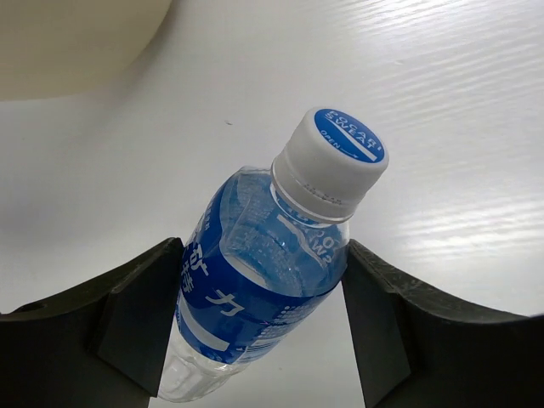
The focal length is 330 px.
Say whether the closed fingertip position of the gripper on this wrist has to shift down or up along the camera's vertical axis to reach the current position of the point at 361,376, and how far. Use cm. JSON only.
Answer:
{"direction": "down", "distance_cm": 4.3}

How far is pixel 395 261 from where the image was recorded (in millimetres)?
218

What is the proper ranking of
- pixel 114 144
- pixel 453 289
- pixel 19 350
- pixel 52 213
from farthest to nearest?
pixel 52 213 > pixel 114 144 > pixel 453 289 > pixel 19 350

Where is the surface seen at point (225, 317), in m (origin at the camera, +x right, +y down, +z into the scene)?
(-0.017, 0.038, 0.117)

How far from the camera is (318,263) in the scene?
0.368ft

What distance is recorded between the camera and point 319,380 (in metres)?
0.26

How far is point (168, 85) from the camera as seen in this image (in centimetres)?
22.0

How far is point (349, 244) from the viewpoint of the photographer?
0.442ft

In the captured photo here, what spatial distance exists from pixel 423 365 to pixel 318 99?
166 mm

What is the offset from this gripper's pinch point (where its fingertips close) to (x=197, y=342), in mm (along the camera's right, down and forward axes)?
(-25, 38, -15)

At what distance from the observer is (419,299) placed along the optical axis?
3.10 inches

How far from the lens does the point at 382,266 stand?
0.348 ft

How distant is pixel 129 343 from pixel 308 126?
0.08 m

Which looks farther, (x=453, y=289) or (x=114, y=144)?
(x=114, y=144)

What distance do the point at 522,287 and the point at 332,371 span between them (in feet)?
0.46

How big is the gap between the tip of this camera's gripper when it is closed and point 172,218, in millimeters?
121

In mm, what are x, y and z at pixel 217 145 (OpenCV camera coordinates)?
(-38, -42, 224)

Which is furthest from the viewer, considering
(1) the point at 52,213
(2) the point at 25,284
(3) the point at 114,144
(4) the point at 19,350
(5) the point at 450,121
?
(2) the point at 25,284

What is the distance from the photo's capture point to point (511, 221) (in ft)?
0.64

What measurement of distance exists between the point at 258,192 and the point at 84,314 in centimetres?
6.3

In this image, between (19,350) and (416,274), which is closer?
(19,350)

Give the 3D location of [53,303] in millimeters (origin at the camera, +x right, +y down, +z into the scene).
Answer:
(-52, 22, 77)

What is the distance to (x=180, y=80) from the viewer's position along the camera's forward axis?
0.713ft

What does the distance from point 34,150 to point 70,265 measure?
0.325 feet

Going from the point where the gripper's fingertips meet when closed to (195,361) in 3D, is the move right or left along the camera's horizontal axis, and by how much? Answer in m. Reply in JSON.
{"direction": "left", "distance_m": 0.030}

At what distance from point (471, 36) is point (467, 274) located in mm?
139
